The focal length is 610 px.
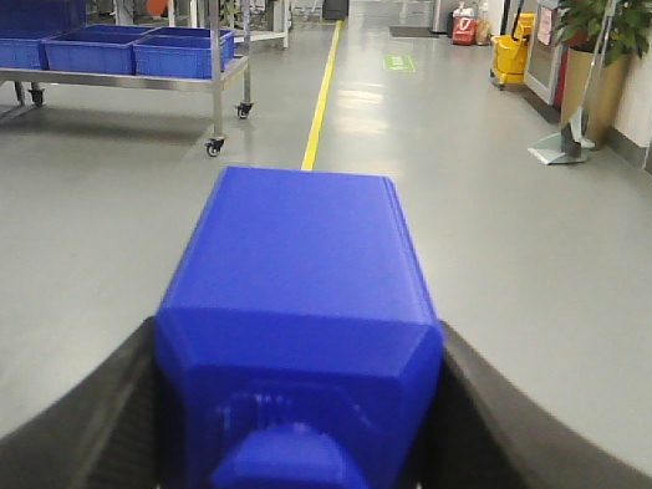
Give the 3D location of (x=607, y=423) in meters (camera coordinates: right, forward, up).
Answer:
(0.693, 1.589, -0.440)

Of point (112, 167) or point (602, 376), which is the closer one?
point (602, 376)

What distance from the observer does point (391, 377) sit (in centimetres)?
8.9

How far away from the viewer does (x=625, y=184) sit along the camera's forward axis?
3028 millimetres

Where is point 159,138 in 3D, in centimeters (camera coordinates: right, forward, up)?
(-91.8, 334.3, 58.6)

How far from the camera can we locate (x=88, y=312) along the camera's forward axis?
188.5 cm

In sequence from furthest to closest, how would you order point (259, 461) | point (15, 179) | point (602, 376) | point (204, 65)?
1. point (204, 65)
2. point (15, 179)
3. point (602, 376)
4. point (259, 461)

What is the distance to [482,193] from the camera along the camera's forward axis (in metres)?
2.87

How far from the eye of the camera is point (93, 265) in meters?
2.14

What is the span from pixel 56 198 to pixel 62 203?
7.0 centimetres

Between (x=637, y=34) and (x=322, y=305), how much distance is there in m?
3.54

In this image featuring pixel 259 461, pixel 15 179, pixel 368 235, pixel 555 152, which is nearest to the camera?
pixel 259 461

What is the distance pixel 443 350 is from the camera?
102 mm

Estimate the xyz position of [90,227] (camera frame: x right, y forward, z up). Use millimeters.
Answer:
(-927, 2389, 68)

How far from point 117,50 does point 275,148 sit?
94.7 cm

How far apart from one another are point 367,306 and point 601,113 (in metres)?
3.68

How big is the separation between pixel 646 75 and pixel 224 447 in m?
3.55

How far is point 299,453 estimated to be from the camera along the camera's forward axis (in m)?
0.09

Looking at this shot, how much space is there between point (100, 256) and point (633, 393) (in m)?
1.73

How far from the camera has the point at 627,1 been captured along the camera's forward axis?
3053 mm

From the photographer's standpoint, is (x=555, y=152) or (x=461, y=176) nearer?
(x=461, y=176)

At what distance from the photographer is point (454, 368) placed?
9.7 cm
